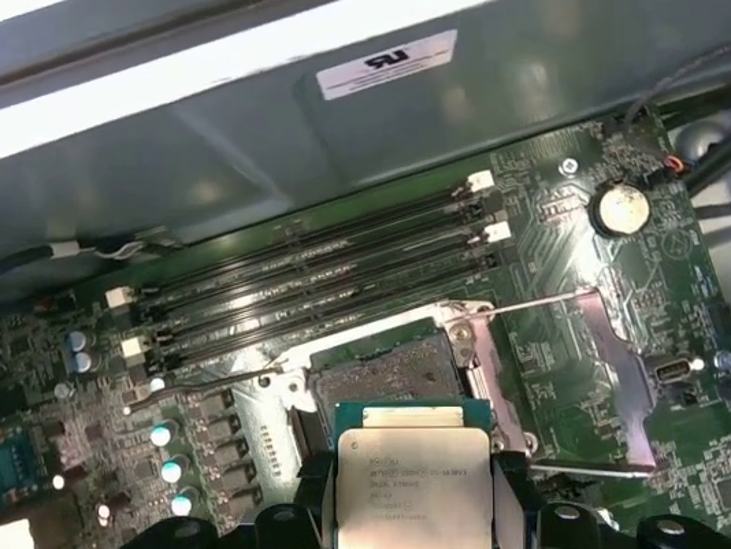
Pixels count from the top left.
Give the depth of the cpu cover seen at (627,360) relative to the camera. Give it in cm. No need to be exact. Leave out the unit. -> 22
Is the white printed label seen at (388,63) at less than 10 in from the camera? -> Yes
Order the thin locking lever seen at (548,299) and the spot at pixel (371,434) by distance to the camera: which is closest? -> spot at pixel (371,434)
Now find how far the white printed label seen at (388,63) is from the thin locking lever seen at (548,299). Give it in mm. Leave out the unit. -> 139
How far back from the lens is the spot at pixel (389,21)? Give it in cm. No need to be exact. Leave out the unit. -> 8
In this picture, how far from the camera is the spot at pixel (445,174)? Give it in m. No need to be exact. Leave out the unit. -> 0.22
